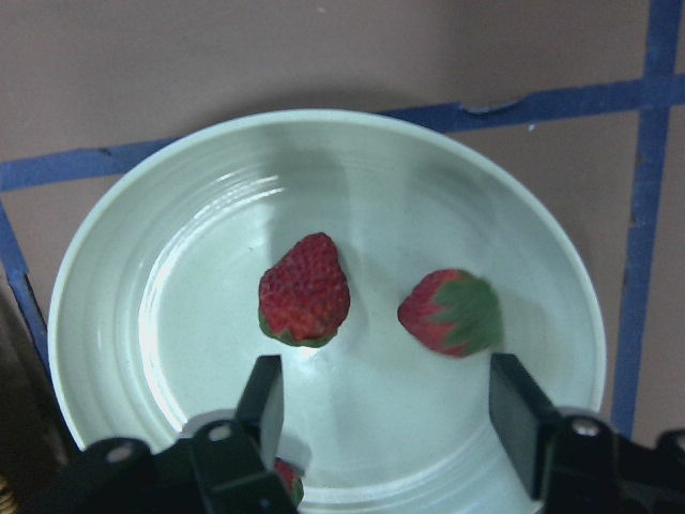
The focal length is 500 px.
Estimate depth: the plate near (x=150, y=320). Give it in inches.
7.6 inches
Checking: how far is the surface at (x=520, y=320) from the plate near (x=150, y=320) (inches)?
5.5 inches
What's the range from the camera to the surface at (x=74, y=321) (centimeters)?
18.1 centimeters
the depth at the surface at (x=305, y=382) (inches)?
8.1 inches
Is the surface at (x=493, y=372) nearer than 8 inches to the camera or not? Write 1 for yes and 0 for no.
1
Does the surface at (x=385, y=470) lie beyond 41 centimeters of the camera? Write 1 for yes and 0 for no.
0
